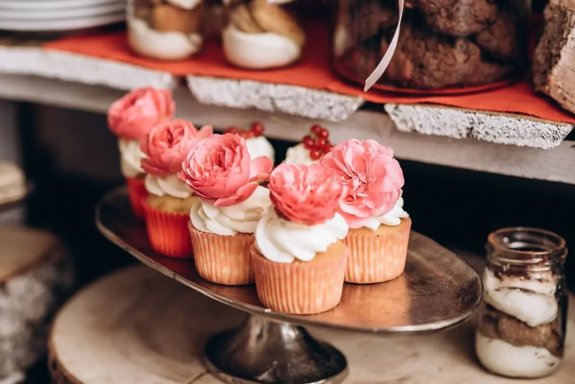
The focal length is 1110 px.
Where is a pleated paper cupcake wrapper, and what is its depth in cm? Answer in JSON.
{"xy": [299, 283], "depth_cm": 73.3}
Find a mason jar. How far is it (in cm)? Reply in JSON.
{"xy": [523, 304], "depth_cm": 81.4}
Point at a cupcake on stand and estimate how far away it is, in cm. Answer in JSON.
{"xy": [224, 205], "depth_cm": 75.9}
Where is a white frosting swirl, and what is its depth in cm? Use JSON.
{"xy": [295, 237], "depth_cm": 72.3}
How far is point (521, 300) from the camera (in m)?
0.814
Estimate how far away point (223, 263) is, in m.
0.780
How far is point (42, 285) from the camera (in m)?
1.097
